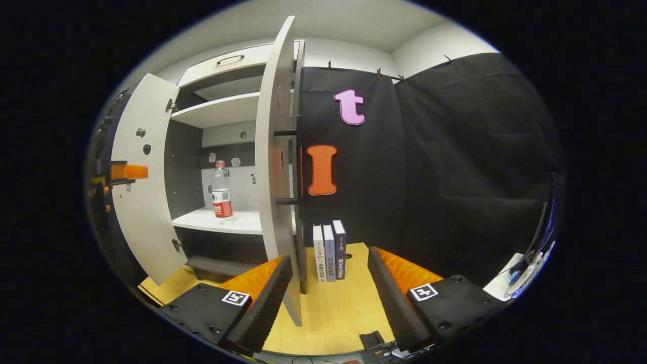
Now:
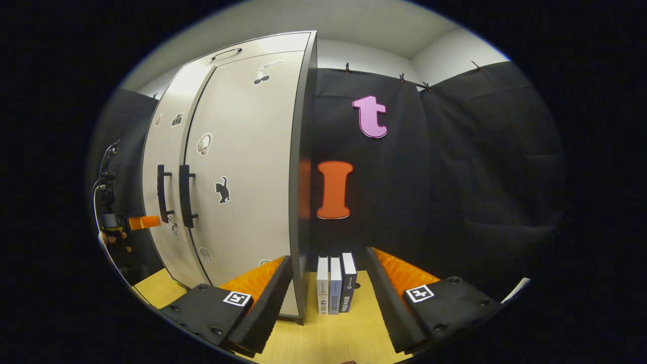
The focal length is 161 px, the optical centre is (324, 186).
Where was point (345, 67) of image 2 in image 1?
[328, 66]
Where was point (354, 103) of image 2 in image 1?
[335, 96]
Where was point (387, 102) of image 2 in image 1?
[365, 94]
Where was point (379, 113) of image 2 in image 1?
[357, 104]
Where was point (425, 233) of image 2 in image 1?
[406, 207]
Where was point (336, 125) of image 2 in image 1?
[321, 115]
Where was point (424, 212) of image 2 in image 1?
[402, 187]
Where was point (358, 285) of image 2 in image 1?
[350, 255]
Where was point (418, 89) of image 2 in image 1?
[394, 81]
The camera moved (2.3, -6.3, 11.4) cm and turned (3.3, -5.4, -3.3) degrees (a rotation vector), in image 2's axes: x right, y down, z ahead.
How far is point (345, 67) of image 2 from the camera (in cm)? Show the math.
Match in image 1: (328, 66)
Lens distortion: too large to triangulate
Depth ≈ 70.8 cm
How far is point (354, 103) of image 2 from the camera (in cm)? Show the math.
Match in image 1: (335, 96)
Lens distortion: too large to triangulate
Depth ≈ 70.4 cm
